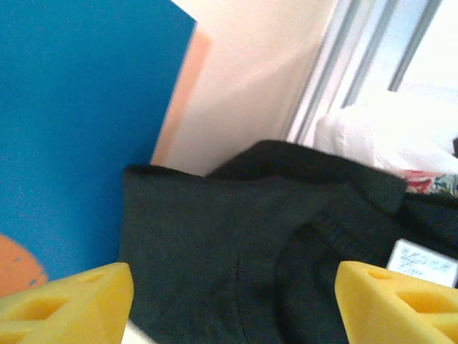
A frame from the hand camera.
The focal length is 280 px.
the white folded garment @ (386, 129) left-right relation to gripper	right
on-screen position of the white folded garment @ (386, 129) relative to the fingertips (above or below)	above
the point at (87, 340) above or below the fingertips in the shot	below
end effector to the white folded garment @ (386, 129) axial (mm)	103
